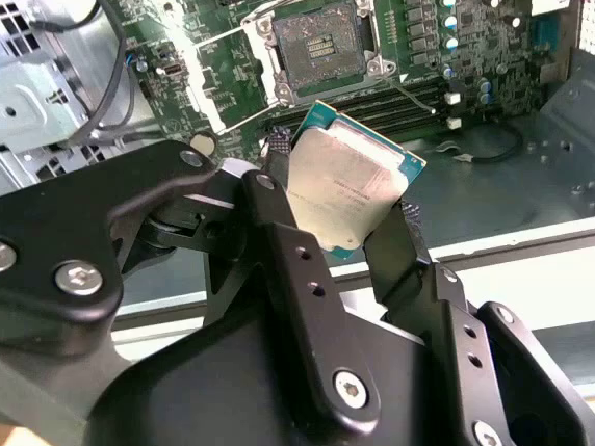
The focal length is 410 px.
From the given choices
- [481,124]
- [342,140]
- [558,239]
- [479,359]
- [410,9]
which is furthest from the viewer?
[481,124]

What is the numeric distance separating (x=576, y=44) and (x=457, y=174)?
109mm

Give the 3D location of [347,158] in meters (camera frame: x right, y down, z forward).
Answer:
(0.017, -0.021, 0.137)

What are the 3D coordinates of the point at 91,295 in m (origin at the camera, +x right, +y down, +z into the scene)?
(-0.031, 0.011, 0.063)

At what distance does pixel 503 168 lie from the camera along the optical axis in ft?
0.97

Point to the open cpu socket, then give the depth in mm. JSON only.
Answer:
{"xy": [317, 47], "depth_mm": 299}

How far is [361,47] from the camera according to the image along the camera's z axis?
29.8cm

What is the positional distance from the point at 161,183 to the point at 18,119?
0.738 ft

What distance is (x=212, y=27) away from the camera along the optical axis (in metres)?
0.30

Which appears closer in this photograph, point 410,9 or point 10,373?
point 10,373

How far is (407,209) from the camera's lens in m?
0.14

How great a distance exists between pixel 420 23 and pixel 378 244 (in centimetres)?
21.5

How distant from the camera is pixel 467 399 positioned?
0.07m

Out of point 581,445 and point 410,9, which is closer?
point 581,445

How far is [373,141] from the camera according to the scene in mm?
138

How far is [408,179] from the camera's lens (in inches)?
5.60

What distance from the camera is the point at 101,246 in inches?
2.79
